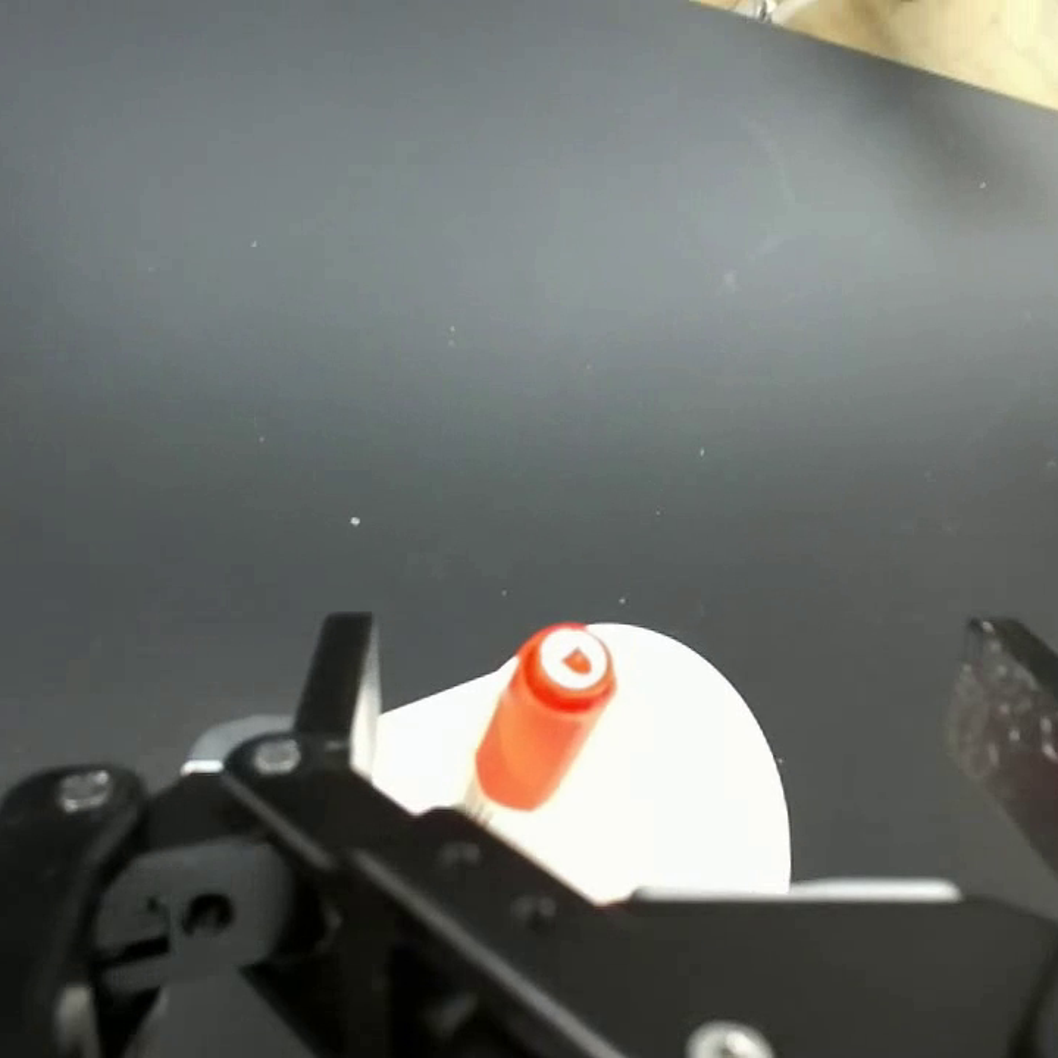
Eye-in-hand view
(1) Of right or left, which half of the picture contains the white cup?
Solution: Right.
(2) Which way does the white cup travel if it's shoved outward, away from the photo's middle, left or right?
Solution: Right.
